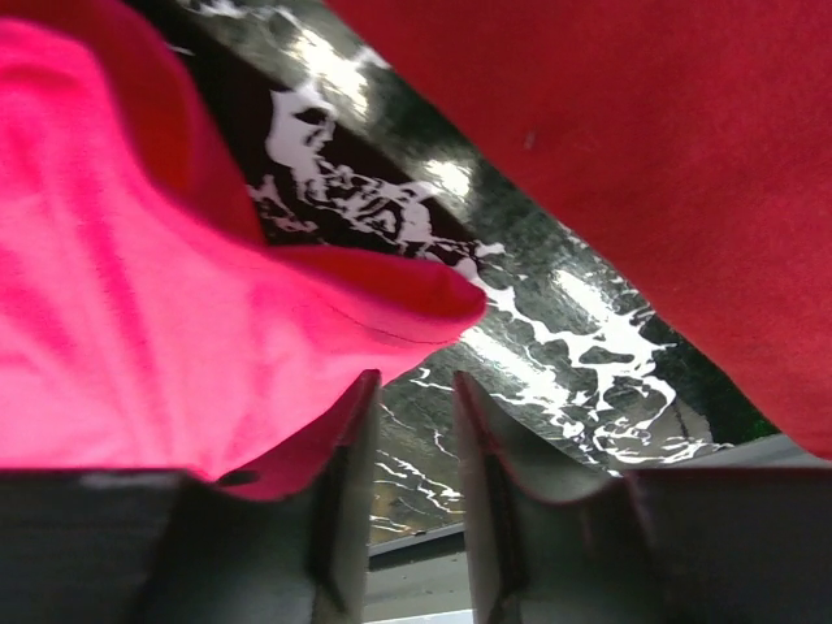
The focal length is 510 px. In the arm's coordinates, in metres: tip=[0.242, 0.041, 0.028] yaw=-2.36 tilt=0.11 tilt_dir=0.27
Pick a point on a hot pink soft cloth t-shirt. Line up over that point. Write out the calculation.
Hot pink soft cloth t-shirt: at (165, 341)
Where the gripper would land: (422, 325)
Gap right in the image ≈ -0.093 m
Gap up in the image ≈ -0.015 m
Image right, in the arm's axes = (cos(yaw), sin(yaw)) = (cos(-2.36), sin(-2.36)) = (-0.710, -0.704)
Image up, in the arm's axes = (-sin(yaw), cos(yaw)) = (0.704, -0.710)
Move = gap right × image right + gap up × image up = -0.093 × (-0.710, -0.704) + (-0.015) × (0.704, -0.710) = (0.055, 0.076) m
New position = tip + move = (0.242, 0.041) + (0.055, 0.076) = (0.297, 0.117) m
Length of the move = √(0.055² + 0.076²) = 0.094 m
Lined up before the move (within 0.02 m)? 0.094 ≥ 0.02, so no
